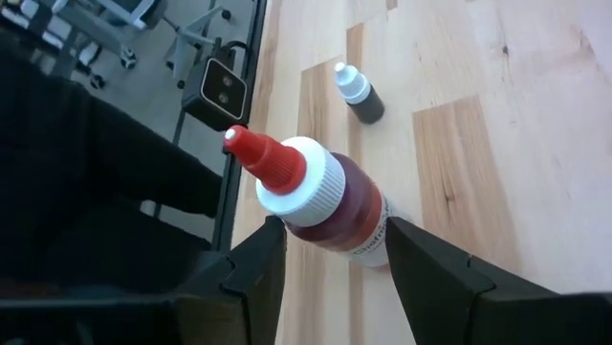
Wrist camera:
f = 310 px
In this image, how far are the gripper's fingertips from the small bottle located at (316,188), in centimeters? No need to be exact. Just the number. 3
